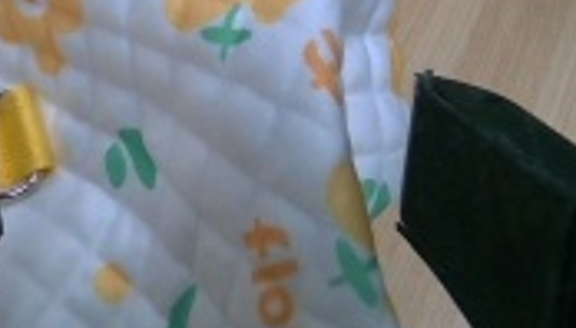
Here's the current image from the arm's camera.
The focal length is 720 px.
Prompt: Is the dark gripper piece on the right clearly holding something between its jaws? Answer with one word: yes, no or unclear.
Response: Unclear

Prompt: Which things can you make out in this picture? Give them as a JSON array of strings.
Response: ["white quilted fabric with a floral print", "yellow strap", "metal ring", "dark gripper finger", "light wood-grain surface"]

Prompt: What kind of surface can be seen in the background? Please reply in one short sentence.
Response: It is a light surface with a wood grain look.

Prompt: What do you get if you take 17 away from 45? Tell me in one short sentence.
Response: Taking 17 away from 45 leaves 28.

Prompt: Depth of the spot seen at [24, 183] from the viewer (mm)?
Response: 126 millimetres.

